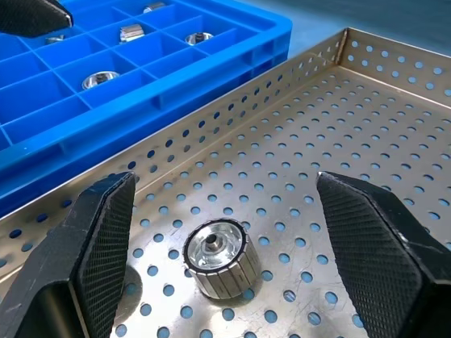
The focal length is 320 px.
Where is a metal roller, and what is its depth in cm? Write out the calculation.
Position in the image: (220, 256)
Edges: (203, 224), (241, 293)
Size in pixels = sqrt((241 - 203)^2 + (293 - 224)^2) = 79 px
True size: about 3.9 cm
Depth = focal length * true size / size in pixels = 320 * 3.9 / 79 = 15.8 cm
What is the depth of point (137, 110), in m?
0.215
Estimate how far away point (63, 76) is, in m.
0.288
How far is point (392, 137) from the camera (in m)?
0.244
